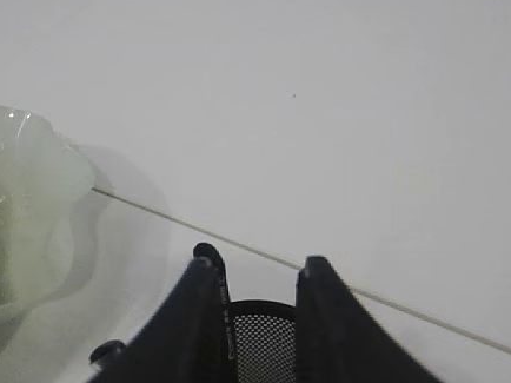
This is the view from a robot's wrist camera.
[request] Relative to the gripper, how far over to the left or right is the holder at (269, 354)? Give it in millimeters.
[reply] Right 8 mm.
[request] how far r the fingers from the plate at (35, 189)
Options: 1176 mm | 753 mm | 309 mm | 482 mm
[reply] 309 mm
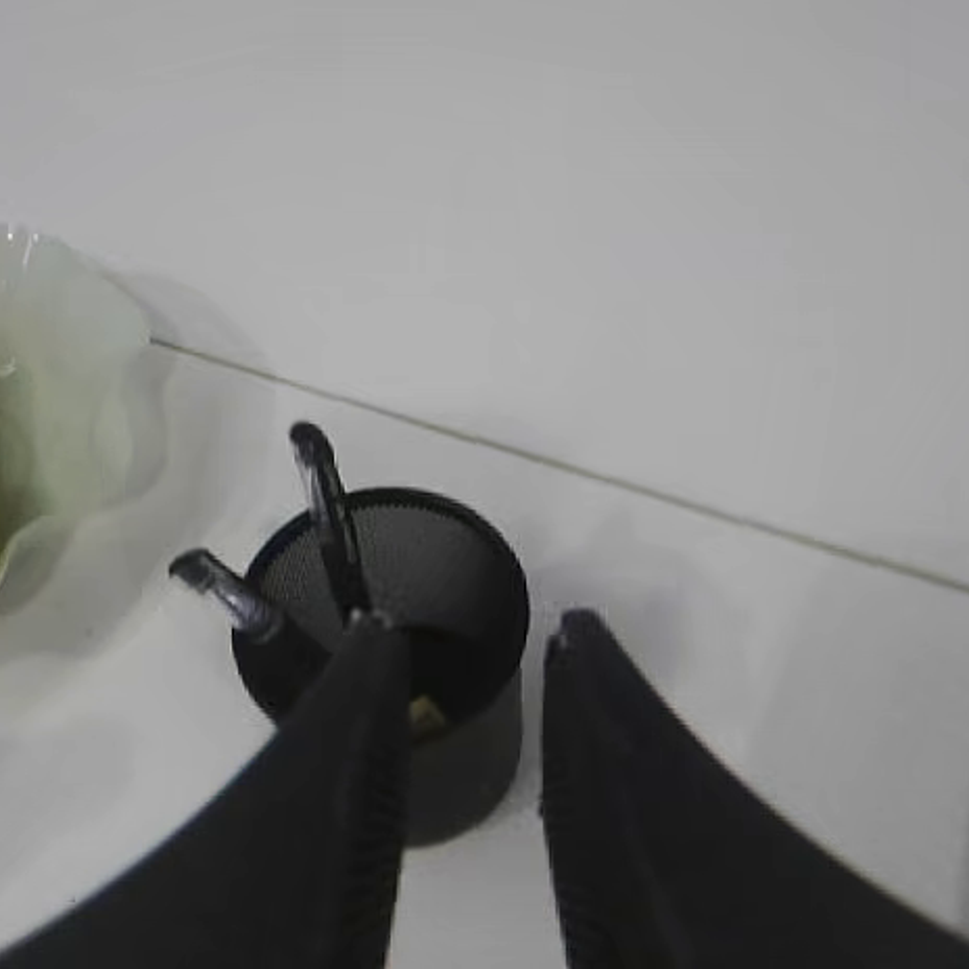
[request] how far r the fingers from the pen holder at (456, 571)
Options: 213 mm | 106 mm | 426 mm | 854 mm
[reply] 213 mm
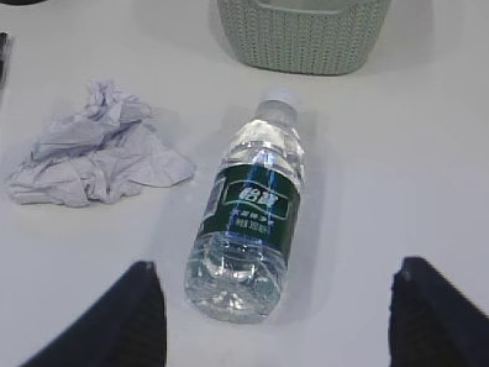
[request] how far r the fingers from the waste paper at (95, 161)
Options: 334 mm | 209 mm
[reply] 334 mm
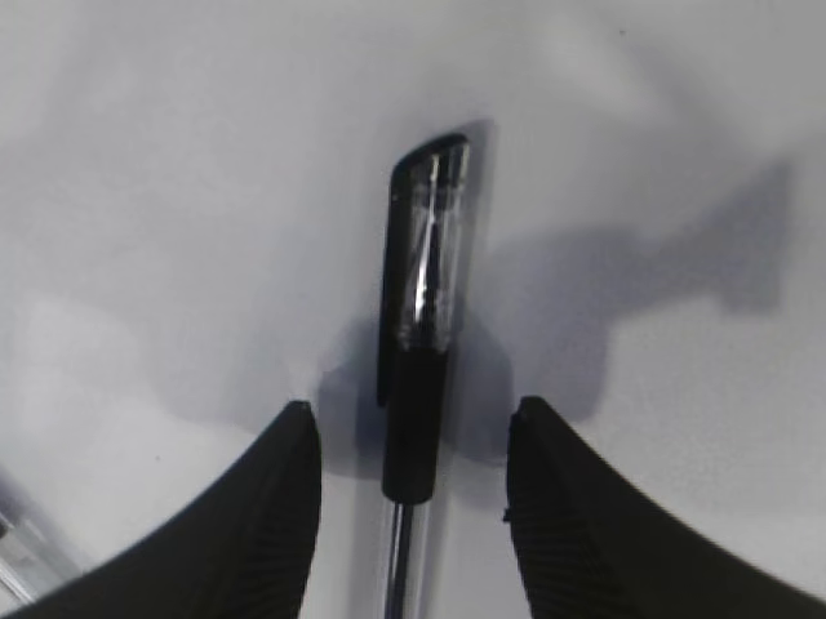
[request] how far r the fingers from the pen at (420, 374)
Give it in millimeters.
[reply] 12 mm.
